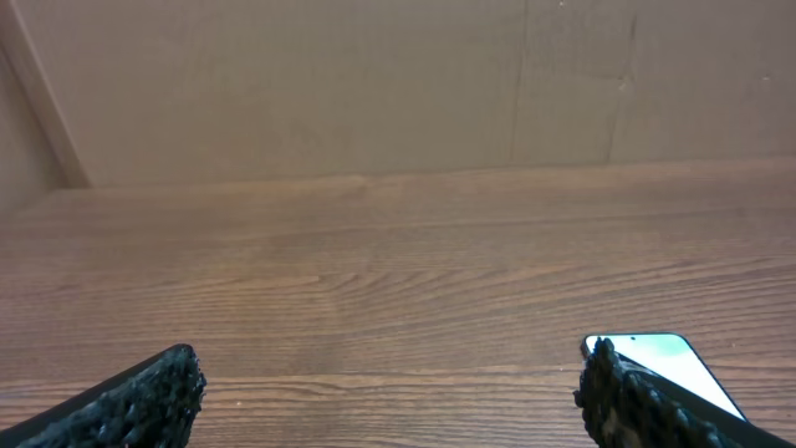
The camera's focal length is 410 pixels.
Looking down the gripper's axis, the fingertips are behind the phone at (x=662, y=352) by 0.149m.
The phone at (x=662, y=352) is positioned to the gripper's right.
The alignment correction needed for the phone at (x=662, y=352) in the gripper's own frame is 0.191m to the right and 0.137m down.
